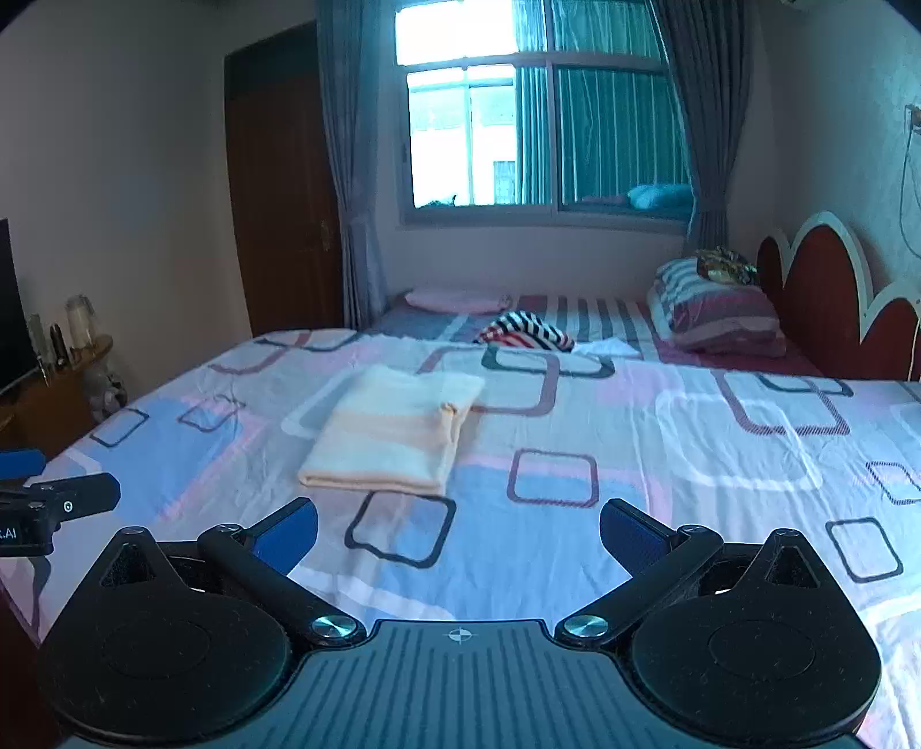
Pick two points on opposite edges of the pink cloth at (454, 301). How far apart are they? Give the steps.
Real span ≈ 53.4 cm
Edges: (405, 298), (510, 305)
Span in the image = √((510 - 405)² + (305 - 298)²) = 105 px
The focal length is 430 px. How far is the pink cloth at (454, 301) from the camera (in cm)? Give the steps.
Distance = focal length · real span / span in the image = 430 · 53.4 / 105 = 218.7 cm
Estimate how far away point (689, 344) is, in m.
1.498
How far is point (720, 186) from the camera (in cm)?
171.6
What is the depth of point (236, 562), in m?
0.072
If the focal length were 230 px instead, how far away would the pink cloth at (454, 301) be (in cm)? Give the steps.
Distance = focal length · real span / span in the image = 230 · 53.4 / 105 = 117.0 cm
